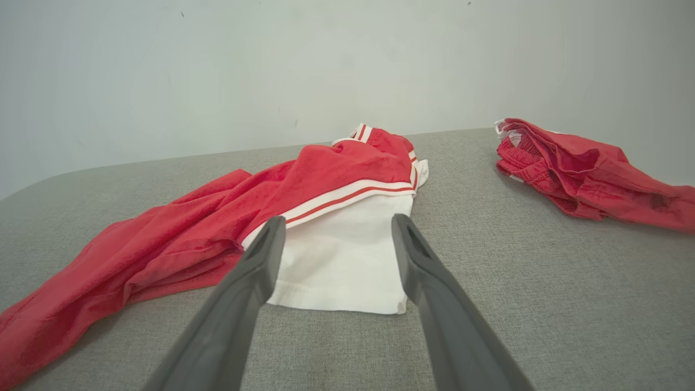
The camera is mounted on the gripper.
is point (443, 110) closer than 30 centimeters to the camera No.
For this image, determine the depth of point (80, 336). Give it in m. Around 0.186 meters.
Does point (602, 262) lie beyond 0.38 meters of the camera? No.
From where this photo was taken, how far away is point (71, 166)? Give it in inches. Around 27.4 inches.
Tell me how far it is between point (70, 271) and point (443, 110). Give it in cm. Around 67.1 centimeters.
